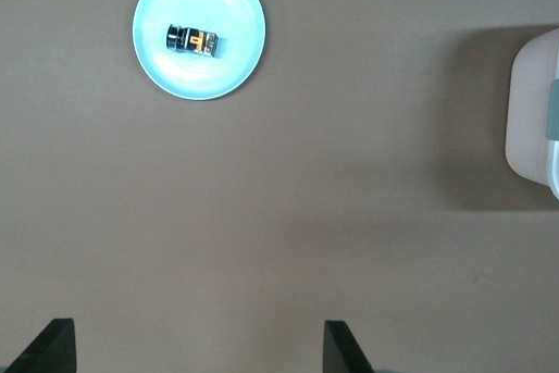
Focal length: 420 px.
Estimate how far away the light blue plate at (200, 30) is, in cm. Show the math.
True span ≈ 18.5 cm
Endpoints: (133, 30), (264, 30)
Apparent span = 264 − 133 = 131 px
Depth = focal length × true span / apparent span = 420 × 18.5 / 131 = 59.3 cm
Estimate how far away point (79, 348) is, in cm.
70.4
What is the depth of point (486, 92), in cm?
58.9
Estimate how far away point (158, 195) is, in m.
0.648
